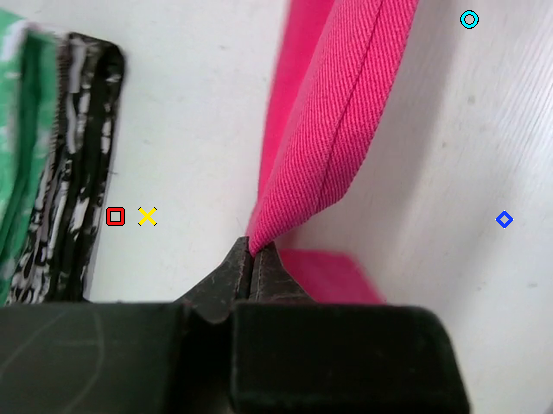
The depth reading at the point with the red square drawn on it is fifteen inches.
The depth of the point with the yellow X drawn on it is fourteen inches.
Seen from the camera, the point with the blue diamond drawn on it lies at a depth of ten inches.
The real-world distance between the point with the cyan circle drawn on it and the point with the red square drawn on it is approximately fifteen inches.
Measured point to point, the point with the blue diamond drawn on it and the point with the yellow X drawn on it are thirteen inches apart.
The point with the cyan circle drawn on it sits nine inches from the camera.
